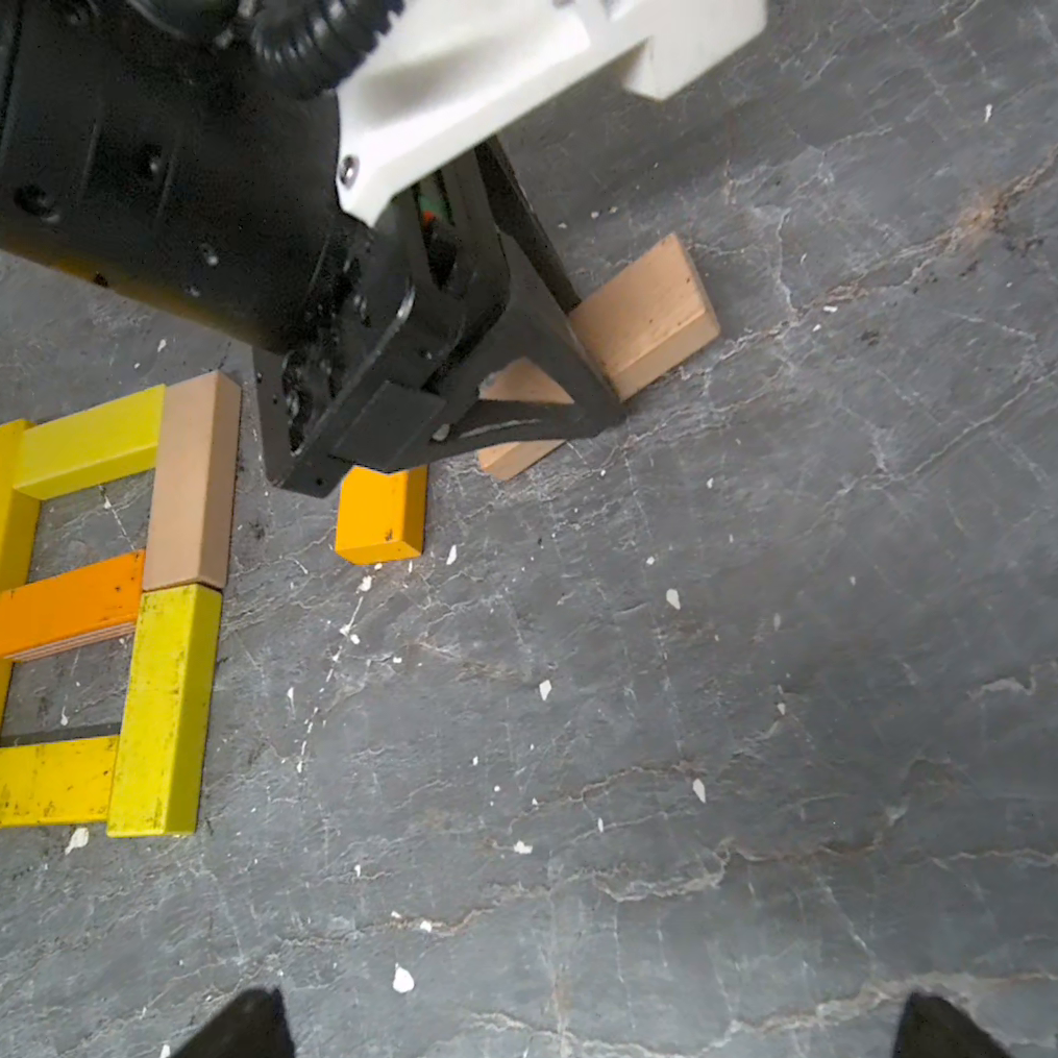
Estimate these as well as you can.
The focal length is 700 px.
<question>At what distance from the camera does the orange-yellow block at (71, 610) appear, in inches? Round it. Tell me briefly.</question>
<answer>Roughly 12 inches.</answer>
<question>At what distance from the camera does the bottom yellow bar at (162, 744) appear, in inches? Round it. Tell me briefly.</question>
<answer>Roughly 10 inches.</answer>
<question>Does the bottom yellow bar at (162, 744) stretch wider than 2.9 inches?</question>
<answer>No.</answer>
